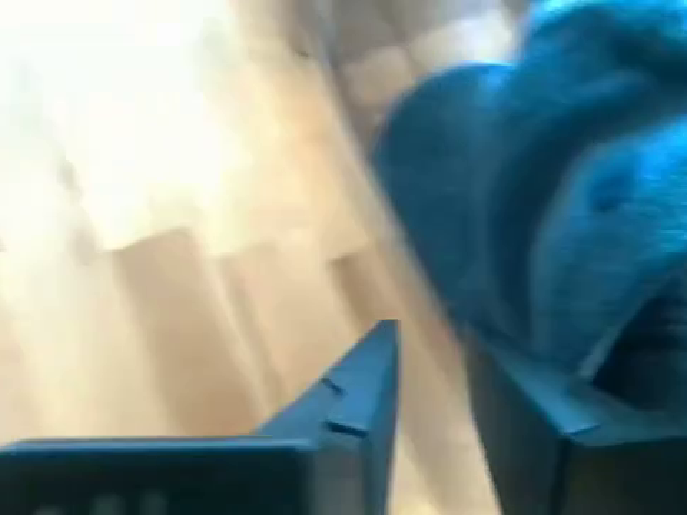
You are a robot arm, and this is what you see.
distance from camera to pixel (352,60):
26.4 centimetres
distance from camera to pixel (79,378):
22.1 centimetres
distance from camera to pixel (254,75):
25.9 centimetres
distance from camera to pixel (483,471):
22.0 centimetres
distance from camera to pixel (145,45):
26.0 centimetres
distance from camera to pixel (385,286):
23.7 centimetres
